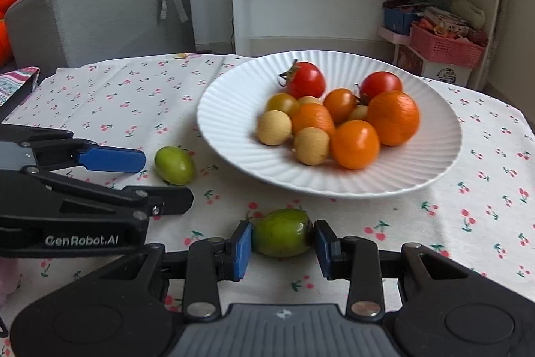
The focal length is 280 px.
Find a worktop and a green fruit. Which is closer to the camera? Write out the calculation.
Worktop: pixel (510, 208), depth: about 16.9 cm
Green fruit: pixel (283, 233), depth: about 13.0 cm
Comparison: 13.0 < 16.9
Closer to the camera: green fruit
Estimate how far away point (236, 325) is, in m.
0.052
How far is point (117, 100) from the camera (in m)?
0.302
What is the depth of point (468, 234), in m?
0.156
